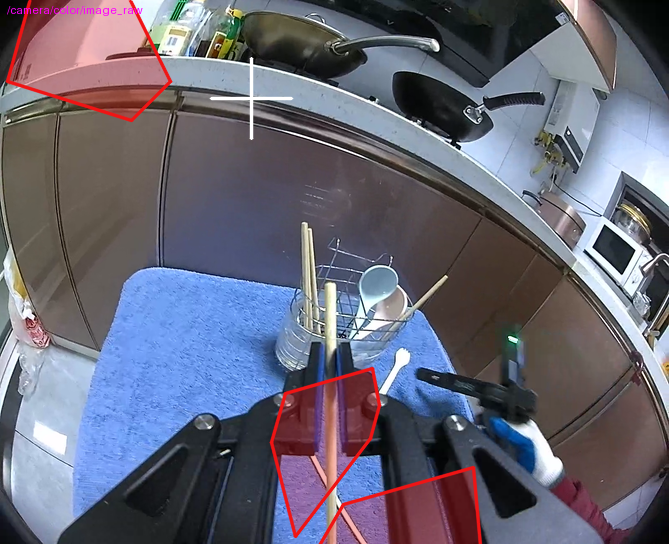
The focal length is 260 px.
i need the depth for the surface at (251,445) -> 6.2 cm
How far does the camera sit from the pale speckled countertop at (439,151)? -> 33.2 cm
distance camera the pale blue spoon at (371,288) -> 30.9 cm
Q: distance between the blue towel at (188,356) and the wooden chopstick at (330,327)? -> 24.8 cm
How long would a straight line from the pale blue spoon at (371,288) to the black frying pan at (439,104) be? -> 50.3 cm
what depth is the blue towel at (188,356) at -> 28.1 cm
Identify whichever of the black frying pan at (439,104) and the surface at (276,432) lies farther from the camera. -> The black frying pan at (439,104)
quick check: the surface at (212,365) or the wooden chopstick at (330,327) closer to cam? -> The wooden chopstick at (330,327)
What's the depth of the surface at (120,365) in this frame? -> 22.1 cm
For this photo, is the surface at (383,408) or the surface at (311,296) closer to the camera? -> The surface at (383,408)
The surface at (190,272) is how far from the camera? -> 39.2 cm
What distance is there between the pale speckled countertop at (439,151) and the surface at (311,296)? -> 29.0 cm
